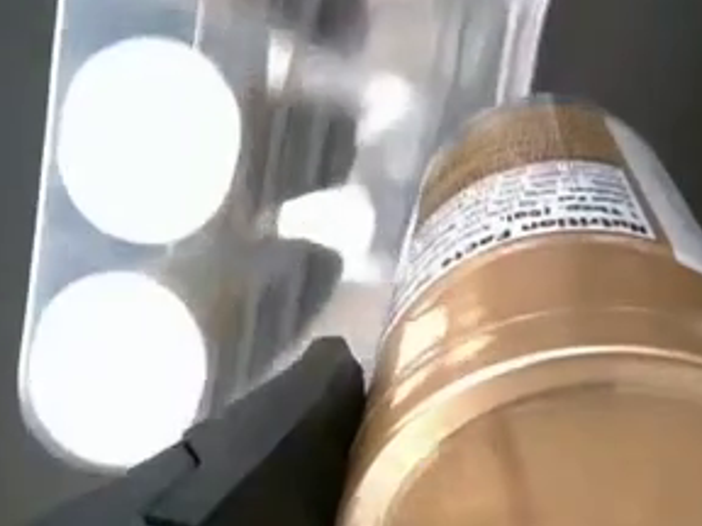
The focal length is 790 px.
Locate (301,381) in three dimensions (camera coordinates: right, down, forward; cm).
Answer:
(-0.5, 1.3, 9.2)

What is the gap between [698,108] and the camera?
0.289 m

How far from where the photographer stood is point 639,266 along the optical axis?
0.093 metres

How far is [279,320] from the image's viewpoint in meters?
0.264

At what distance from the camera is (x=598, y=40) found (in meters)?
0.291

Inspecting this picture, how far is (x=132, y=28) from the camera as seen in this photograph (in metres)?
0.317

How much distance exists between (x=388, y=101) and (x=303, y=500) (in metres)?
0.243

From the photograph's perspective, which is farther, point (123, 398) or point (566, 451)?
point (123, 398)

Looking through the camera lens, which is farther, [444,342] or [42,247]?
[42,247]

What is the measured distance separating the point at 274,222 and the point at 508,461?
181mm

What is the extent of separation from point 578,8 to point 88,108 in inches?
7.15

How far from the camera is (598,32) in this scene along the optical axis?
291mm

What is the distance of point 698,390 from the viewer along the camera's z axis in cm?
7.8

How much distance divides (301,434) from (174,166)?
13.7 centimetres

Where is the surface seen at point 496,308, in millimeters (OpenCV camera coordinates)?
(17, 5, 90)

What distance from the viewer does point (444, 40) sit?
0.300 meters

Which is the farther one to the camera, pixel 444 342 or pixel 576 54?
pixel 576 54

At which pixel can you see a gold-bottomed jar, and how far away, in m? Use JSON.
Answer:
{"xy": [588, 478], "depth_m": 0.084}
